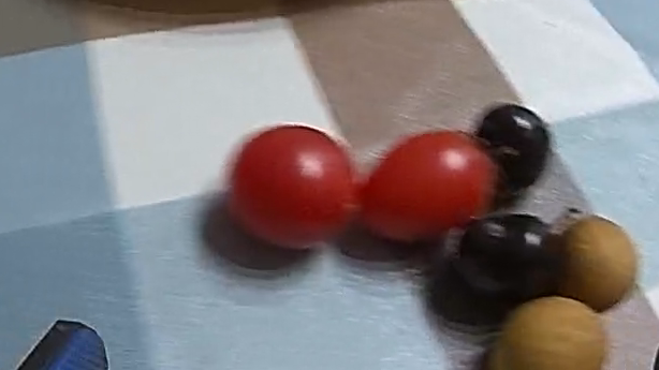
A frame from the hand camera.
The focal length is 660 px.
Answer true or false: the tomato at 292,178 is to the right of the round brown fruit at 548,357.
false
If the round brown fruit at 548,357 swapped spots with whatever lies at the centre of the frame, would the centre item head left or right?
right
